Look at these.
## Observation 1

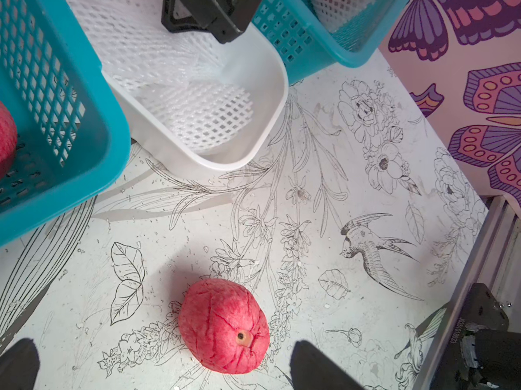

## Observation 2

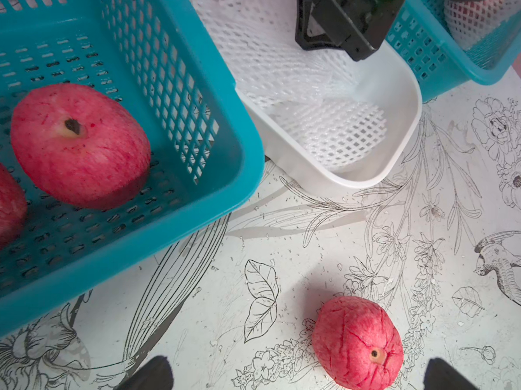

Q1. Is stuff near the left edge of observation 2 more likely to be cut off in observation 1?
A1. Yes

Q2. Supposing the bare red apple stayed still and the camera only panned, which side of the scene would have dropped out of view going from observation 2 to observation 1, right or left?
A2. Left

